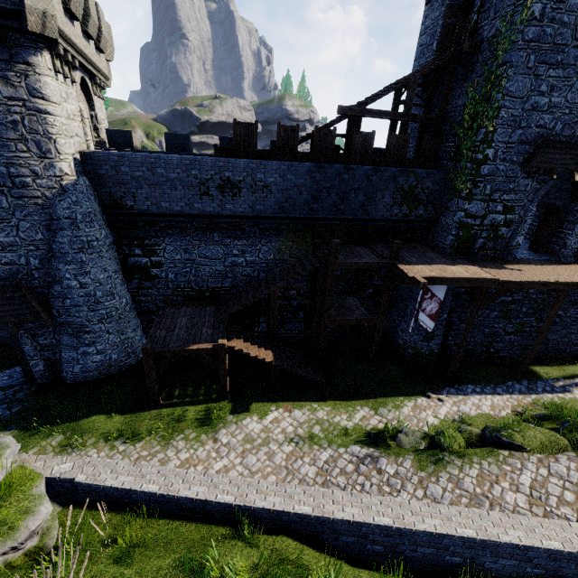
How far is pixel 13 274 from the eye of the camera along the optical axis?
1209 cm

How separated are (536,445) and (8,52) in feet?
72.2

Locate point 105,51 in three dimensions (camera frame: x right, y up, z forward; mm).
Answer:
(-10056, 13021, 15812)

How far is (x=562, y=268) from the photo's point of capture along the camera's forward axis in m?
14.6

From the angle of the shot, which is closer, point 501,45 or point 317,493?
point 317,493

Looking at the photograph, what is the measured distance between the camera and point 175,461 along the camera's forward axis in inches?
423

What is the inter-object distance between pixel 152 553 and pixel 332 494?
3.31 m

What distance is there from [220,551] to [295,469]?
21.1 ft

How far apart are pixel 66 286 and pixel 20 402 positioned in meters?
5.76

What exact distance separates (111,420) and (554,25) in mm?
23802

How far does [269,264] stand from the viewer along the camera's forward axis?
1653 cm

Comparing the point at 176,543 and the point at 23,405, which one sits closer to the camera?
the point at 176,543

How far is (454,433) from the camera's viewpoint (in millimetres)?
11000

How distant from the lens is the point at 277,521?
18.4ft

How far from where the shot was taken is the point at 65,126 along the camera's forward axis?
11109mm

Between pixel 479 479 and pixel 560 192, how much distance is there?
14.9 m

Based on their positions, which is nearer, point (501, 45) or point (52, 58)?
point (52, 58)

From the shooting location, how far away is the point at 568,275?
13.7 metres

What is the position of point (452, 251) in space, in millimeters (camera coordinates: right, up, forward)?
(8620, 1982, 15281)

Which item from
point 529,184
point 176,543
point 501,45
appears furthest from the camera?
point 529,184

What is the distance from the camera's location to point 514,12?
11523 millimetres

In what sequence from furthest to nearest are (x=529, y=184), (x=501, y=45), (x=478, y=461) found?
(x=529, y=184) → (x=501, y=45) → (x=478, y=461)

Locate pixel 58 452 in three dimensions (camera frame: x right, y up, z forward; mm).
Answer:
(-8833, -6240, 11062)
